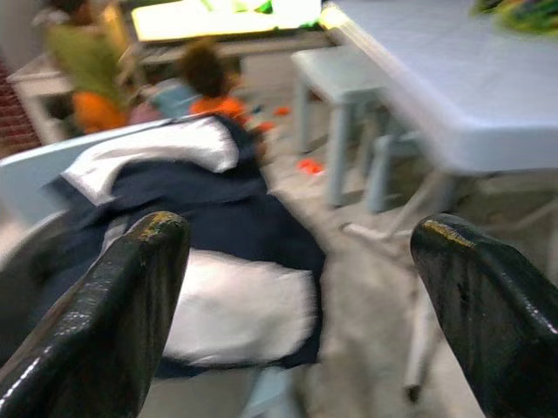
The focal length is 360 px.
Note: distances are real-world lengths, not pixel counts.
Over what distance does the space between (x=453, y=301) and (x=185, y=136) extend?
1.534ft

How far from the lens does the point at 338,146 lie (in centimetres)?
121.7

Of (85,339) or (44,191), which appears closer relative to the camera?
(85,339)

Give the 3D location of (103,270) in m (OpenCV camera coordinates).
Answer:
(-0.034, 0.012, 0.066)

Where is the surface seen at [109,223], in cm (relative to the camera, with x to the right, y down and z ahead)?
(-17.3, 1.7, 35.2)

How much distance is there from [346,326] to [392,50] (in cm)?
71.2

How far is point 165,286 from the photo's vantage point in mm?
81

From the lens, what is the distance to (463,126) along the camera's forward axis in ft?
0.972

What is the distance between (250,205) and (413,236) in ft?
0.990

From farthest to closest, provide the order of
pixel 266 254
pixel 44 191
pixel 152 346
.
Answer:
pixel 44 191, pixel 266 254, pixel 152 346

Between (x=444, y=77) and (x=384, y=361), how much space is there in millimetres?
722

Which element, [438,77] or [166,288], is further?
[438,77]

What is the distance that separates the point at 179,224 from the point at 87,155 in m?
0.433

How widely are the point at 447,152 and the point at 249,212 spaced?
0.205 m

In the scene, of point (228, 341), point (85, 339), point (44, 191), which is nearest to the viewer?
point (85, 339)

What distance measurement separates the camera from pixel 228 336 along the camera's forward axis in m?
0.285

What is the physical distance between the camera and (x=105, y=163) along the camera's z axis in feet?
1.463

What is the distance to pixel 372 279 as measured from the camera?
42.36 inches

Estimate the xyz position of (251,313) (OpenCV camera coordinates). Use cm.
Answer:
(-2.7, 9.2, 30.5)

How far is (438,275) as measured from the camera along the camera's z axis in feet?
0.291

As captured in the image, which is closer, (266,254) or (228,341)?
(228,341)

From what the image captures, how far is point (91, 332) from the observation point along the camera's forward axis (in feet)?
0.180

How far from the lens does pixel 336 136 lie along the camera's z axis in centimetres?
120.3
